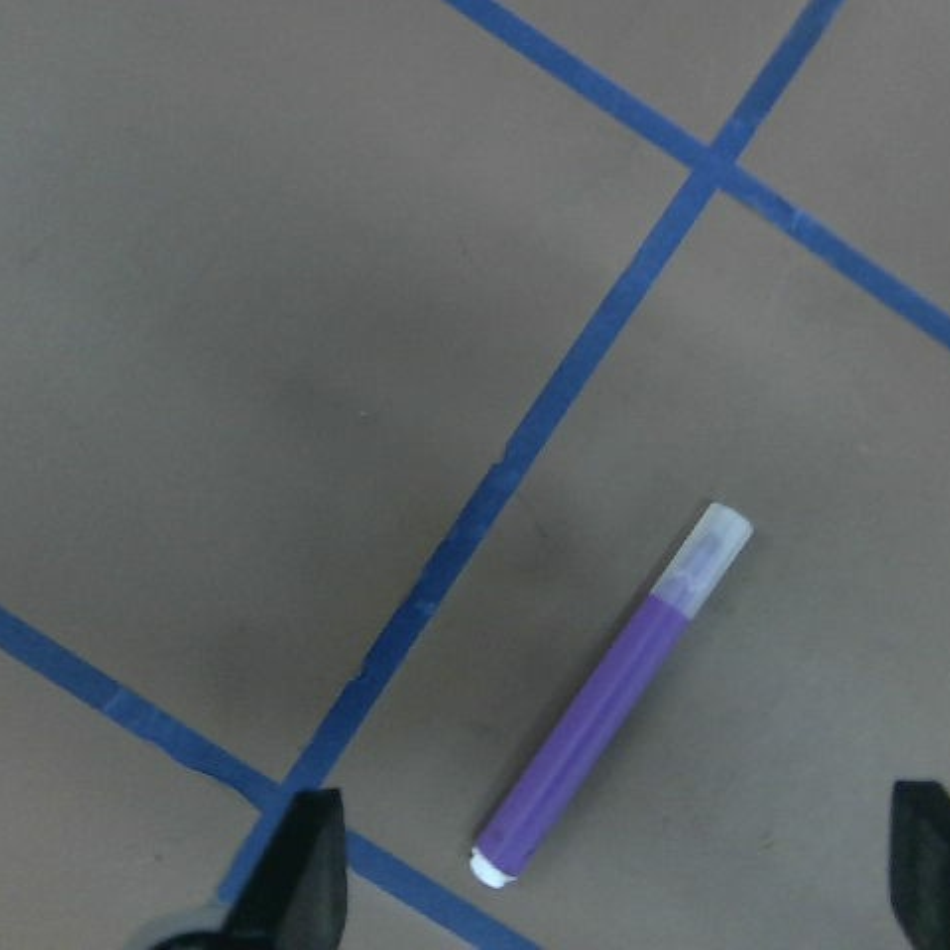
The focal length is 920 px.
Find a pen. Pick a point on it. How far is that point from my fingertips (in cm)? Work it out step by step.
Where the fingertips would meet: at (611, 807), depth ~ 16.0 cm
Pen: at (611, 716), depth ~ 25.8 cm
Ahead = object depth - fingertip depth = 25.8 - 16.0 = 9.8 cm
Right of the fingertips ~ 0.8 cm
Down from the fingertips ~ 1.0 cm
Total distance = sqrt(ahead**2 + right**2 + down**2) = sqrt(9.8**2 + 0.8**2 + 1.0**2) = 9.9 cm
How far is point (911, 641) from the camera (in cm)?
27.1
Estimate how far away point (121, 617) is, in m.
0.248
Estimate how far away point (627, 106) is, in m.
0.276
